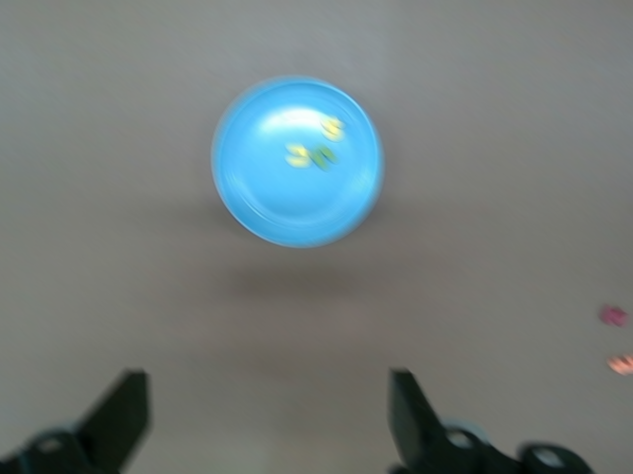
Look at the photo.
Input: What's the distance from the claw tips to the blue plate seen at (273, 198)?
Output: about 14.2 inches
